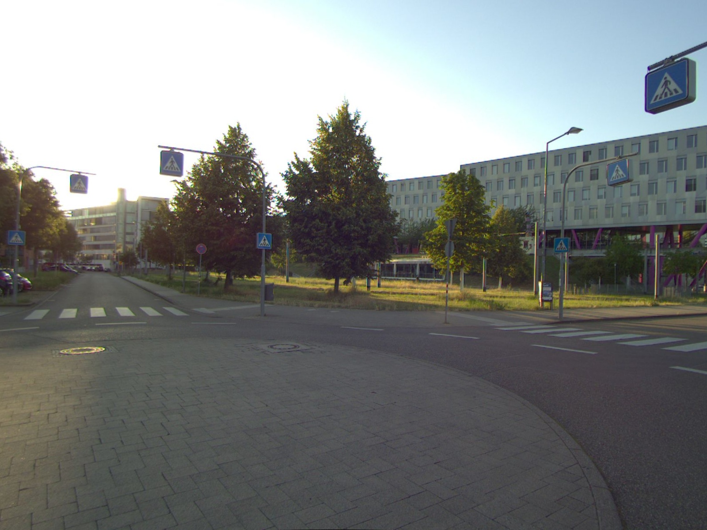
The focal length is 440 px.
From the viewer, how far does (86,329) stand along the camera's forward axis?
11621 mm

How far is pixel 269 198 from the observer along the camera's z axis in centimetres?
3042

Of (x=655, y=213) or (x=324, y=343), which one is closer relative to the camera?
(x=324, y=343)

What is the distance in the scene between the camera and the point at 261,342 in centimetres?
949

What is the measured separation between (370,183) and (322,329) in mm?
11912

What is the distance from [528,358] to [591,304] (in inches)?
782

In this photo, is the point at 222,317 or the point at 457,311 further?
the point at 457,311

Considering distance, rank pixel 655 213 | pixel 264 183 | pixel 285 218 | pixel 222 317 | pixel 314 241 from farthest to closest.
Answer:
pixel 655 213 > pixel 264 183 > pixel 285 218 > pixel 314 241 > pixel 222 317

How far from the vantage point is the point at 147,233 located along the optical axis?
43.6m

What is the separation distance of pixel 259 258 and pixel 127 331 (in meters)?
21.2

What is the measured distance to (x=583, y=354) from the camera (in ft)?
30.4

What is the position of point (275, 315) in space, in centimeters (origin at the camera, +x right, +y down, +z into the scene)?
(-305, 188, 1675)

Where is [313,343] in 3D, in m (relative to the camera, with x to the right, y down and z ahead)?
(-0.91, 1.69, 9.70)

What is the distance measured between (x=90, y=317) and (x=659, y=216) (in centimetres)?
9342

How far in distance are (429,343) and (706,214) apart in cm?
8961

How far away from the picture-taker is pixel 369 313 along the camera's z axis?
17669mm

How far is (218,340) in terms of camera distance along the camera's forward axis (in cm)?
986

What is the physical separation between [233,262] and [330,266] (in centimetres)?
1181

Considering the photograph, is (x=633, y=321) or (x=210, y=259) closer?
(x=633, y=321)

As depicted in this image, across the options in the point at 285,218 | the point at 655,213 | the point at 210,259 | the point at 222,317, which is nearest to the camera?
the point at 222,317

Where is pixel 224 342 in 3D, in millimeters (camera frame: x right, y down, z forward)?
(-2839, 1643, 9421)

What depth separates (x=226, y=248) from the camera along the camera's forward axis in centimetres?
2868

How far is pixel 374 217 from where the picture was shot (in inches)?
999
